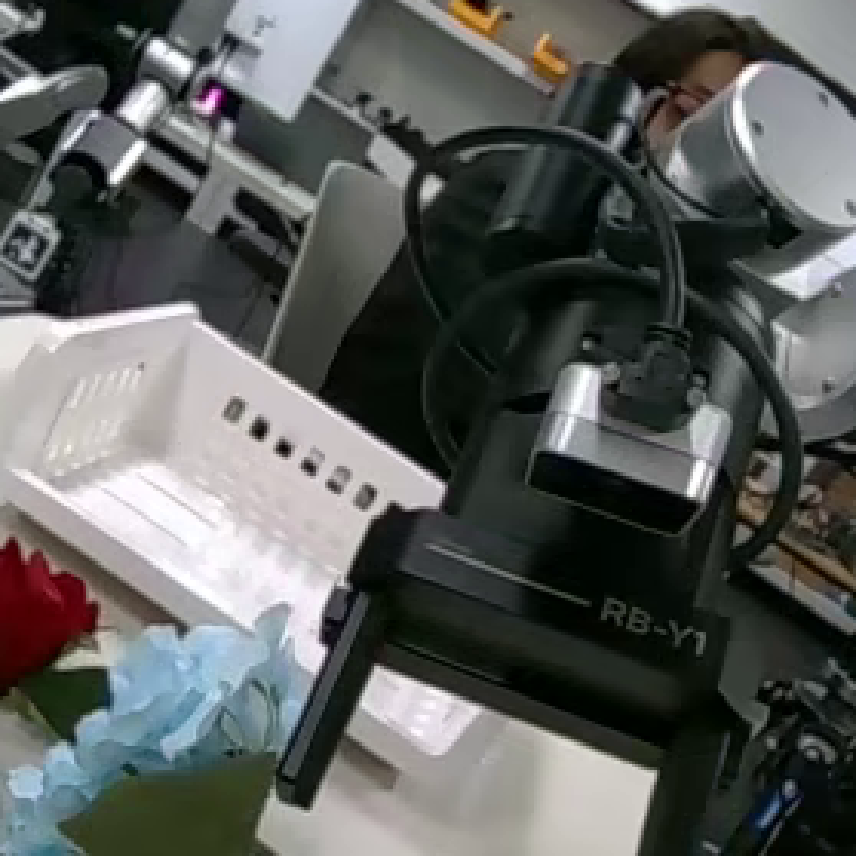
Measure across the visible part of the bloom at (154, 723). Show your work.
True size ~ 13.7 cm
Edges: (3, 812), (287, 647)
Apparent size = sqrt((287 - 3)**2 + (812 - 647)**2) = 328 px
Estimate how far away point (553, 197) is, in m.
0.410
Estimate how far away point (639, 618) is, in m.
0.340
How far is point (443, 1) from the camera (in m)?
5.833
